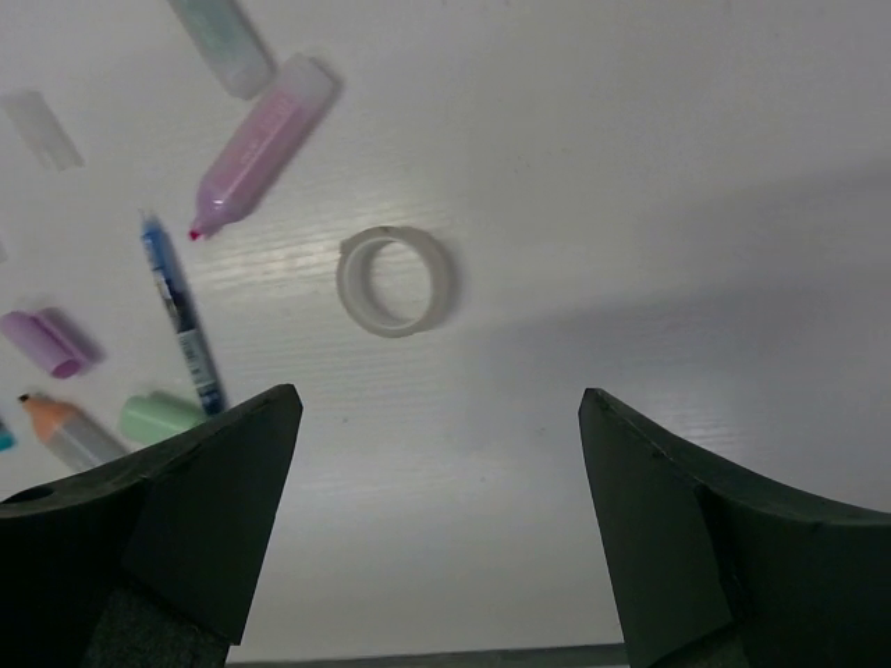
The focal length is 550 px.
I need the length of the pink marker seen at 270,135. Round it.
Approximately 10 cm
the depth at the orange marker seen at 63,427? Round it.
Approximately 29 cm
